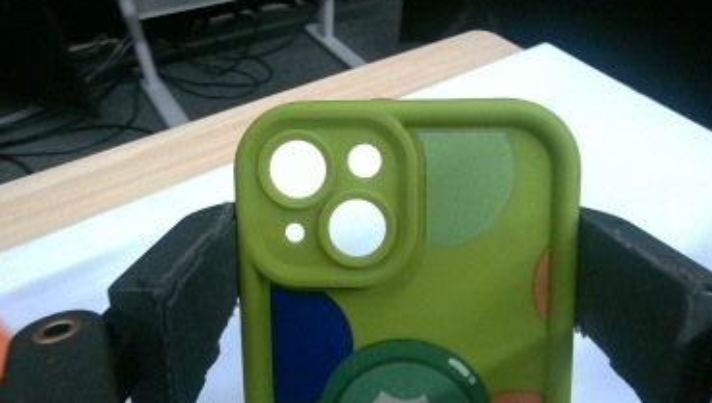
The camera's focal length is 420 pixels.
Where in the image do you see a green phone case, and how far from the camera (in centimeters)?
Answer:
(x=408, y=280), 8.4 cm
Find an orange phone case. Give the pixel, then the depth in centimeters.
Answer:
No orange phone case in view
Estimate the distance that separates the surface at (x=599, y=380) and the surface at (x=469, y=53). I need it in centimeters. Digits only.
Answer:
41.9
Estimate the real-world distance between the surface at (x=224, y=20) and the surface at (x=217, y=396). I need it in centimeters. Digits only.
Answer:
198.1
